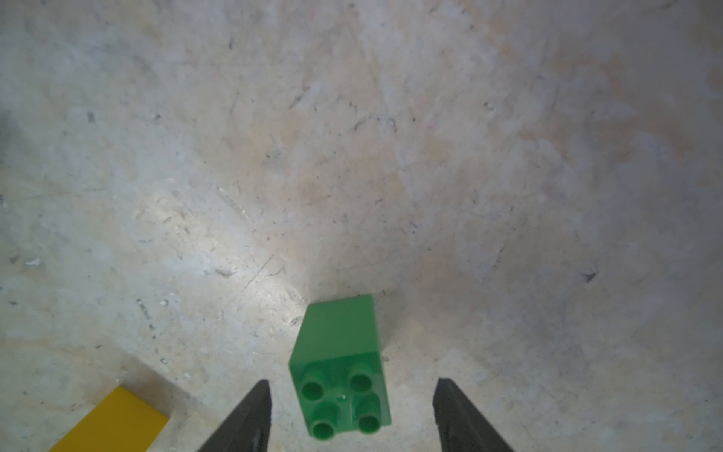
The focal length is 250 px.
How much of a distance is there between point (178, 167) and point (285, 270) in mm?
61

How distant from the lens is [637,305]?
124 mm

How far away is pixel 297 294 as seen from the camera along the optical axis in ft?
0.404

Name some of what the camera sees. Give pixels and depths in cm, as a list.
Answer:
- green lego brick (340,364): 8.5 cm

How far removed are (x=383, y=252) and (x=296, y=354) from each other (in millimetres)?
54

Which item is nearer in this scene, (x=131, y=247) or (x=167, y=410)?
(x=131, y=247)

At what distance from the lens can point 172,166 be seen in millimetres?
107

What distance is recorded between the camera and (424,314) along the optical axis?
12.6cm

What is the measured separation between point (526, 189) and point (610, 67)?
0.161 feet

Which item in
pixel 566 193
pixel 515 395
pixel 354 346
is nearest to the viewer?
pixel 354 346

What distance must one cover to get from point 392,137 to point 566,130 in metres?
0.071

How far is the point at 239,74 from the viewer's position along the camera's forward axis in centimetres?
9.8

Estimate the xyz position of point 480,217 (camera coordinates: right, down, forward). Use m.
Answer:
(0.055, -0.009, 0.112)

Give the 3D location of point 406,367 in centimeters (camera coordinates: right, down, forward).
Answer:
(2.6, 6.3, 13.4)

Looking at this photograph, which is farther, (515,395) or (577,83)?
(515,395)

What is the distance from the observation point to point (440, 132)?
0.103 m

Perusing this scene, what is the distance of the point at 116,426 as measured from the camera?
12.3 centimetres

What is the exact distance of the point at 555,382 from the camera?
0.136 m
